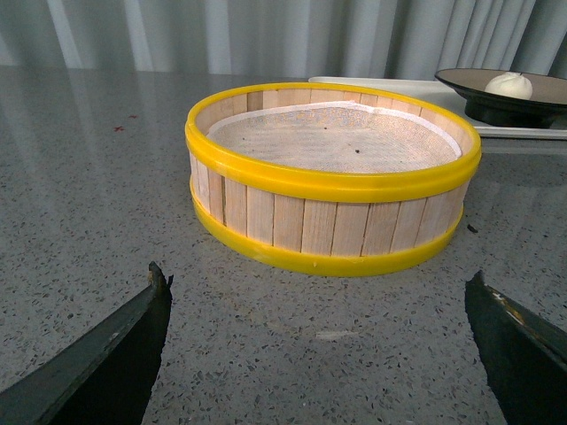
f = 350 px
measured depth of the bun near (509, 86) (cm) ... 45
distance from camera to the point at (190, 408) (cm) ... 14
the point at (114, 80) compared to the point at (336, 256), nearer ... point at (336, 256)
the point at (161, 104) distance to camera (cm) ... 51
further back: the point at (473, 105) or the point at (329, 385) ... point at (473, 105)
